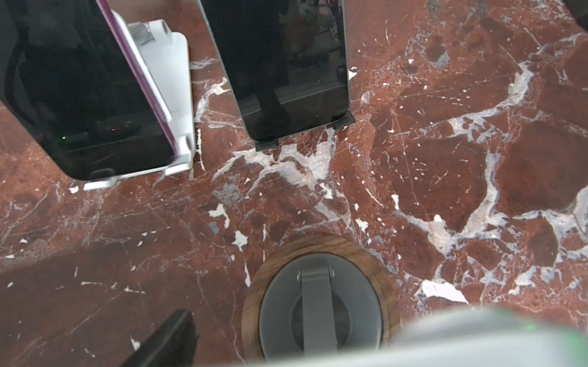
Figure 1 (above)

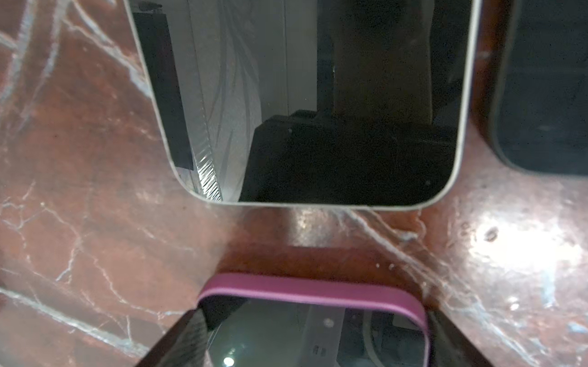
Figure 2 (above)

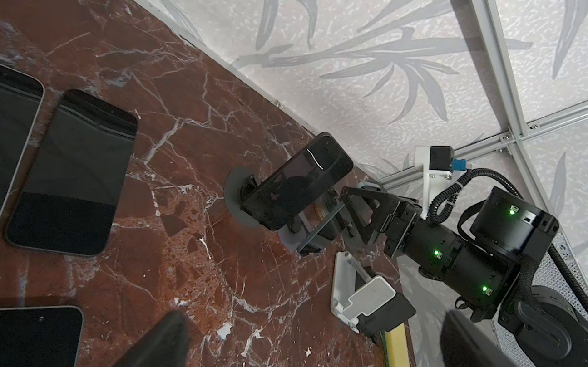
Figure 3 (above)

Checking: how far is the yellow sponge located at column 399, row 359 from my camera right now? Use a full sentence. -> From the lens, the yellow sponge located at column 399, row 359 is about 25.0 inches away.
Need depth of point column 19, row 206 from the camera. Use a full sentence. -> The z-distance from the camera to point column 19, row 206 is 10.4 inches.
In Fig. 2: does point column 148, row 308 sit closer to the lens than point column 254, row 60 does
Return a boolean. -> False
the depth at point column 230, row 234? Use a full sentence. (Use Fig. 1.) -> Measured from the camera, point column 230, row 234 is 8.4 inches away.
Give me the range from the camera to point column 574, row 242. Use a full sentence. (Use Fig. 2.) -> Looking through the camera, point column 574, row 242 is about 2.9 inches away.
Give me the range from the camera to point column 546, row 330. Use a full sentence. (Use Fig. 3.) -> The z-distance from the camera to point column 546, row 330 is 11.2 inches.
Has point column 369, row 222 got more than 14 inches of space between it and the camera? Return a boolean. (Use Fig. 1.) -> False
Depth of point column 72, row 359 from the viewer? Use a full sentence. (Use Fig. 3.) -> The depth of point column 72, row 359 is 10.4 inches.
